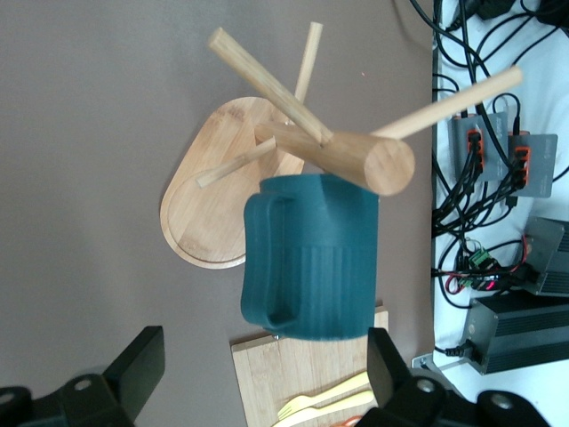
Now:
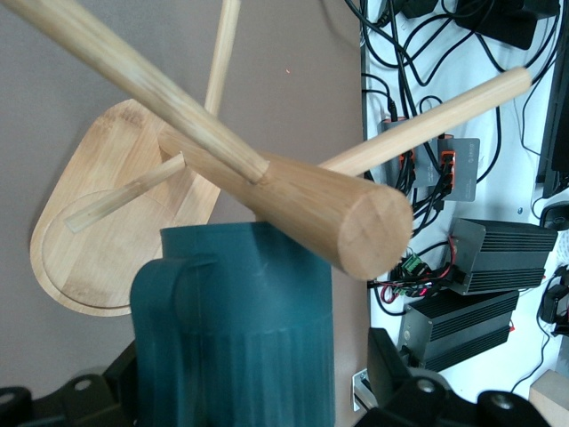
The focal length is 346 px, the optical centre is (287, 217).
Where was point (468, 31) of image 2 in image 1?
[553, 27]
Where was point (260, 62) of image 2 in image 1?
[339, 67]
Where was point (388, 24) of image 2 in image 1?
[460, 29]
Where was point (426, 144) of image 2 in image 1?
[493, 138]
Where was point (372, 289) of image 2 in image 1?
[436, 278]
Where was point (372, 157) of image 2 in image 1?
[401, 129]
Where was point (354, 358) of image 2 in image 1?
[414, 342]
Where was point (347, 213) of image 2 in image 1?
[370, 151]
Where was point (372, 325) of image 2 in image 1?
[436, 315]
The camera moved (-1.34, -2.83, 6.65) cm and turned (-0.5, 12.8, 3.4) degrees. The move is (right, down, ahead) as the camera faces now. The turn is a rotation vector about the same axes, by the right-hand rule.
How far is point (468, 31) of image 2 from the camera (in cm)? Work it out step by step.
Match in image 1: (553, 27)
Lens distortion: small
Corrected for the turn = (553, 27) rotated by (0.5, -12.8, -3.4) degrees = (438, 36)
Parallax in x = 438 − 468 = -30 px
Pixels from centre = 438 − 287 = 151 px
Depth = (focal length × move right − pixels from centre × move ahead) ÷ parallax = (346 × (-1.34) − 151 × 6.65) ÷ (-30) = (-463.64 − 1004.15) ÷ (-30) = -1467.79 ÷ (-30) = 48.9 cm
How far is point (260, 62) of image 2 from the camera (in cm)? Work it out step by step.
Match in image 1: (339, 67)
Lens distortion: small
Corrected for the turn = (339, 67) rotated by (0.5, -12.8, -3.4) degrees = (252, 64)
Parallax in x = 252 − 260 = -8 px, too small to triangulate
Depth by eye ≈ 35.0 cm
